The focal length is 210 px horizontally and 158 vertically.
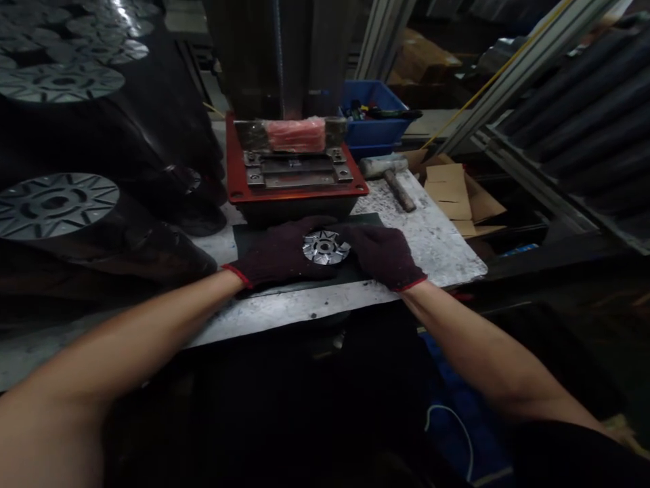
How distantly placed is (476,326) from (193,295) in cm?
32.9

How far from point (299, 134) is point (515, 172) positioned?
0.71 metres

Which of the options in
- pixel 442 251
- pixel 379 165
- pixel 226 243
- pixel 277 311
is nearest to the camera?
pixel 277 311

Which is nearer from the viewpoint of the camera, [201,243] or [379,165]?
[201,243]

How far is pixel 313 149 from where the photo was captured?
27.2cm

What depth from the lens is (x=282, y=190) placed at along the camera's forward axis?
10.88 inches

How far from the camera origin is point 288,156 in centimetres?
28.1

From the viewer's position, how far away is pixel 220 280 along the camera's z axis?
24.9 cm

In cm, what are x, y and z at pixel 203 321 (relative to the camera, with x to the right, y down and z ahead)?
(-15.1, 12.7, 25.8)

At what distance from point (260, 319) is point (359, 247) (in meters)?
0.19

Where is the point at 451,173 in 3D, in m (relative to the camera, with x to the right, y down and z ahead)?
(0.378, -0.279, 0.651)

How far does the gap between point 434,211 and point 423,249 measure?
0.12 meters

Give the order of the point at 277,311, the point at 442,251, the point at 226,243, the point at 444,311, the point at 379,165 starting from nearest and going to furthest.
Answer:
the point at 444,311
the point at 277,311
the point at 226,243
the point at 442,251
the point at 379,165

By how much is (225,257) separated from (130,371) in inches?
7.87

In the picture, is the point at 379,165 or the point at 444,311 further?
the point at 379,165

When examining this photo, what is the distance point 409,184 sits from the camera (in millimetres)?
480

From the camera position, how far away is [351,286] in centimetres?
33.5

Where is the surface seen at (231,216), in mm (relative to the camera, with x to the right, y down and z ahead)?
(-168, -65, 377)

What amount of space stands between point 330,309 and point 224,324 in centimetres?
14.9

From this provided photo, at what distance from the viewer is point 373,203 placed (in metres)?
0.44

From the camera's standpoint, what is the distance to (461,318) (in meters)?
0.25

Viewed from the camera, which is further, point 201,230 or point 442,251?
point 442,251

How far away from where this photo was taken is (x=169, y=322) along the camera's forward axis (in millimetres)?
225
